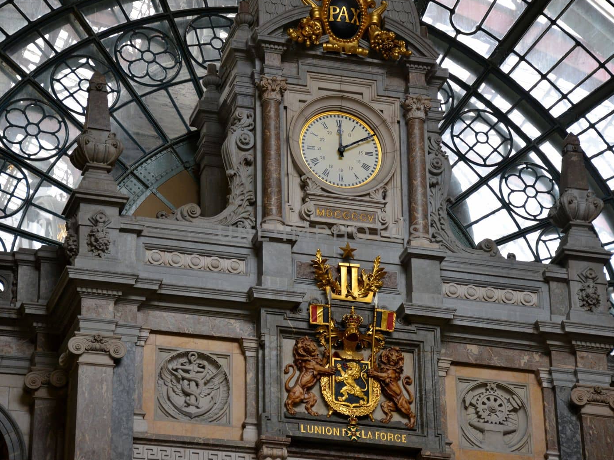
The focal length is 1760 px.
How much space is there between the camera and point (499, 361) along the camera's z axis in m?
31.2

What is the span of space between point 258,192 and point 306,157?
3.97 feet

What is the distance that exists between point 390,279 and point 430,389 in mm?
2127

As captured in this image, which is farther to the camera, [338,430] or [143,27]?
[143,27]

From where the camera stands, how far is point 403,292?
31020 mm

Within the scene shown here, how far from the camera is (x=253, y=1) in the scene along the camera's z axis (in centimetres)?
3332

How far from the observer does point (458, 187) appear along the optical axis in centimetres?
3779

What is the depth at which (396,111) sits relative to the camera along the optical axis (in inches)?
1282

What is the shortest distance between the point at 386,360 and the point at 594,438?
155 inches

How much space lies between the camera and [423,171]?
31987 mm

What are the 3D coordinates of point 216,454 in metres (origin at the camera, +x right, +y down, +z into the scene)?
(-1.49, 3.71, 29.12)

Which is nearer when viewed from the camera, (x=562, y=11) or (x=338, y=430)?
(x=338, y=430)

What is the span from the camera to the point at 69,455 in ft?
93.1

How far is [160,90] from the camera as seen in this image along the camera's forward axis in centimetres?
3655

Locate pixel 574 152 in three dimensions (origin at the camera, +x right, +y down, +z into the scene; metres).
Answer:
(5.01, -1.46, 32.94)

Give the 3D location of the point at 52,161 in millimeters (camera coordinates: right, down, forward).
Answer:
(-5128, -1378, 35473)

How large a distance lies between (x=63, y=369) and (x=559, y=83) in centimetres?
1412

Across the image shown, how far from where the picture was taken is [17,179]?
3520cm

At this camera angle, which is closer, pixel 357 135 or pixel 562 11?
pixel 357 135

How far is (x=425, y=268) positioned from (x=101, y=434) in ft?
21.7

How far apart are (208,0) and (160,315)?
994 cm
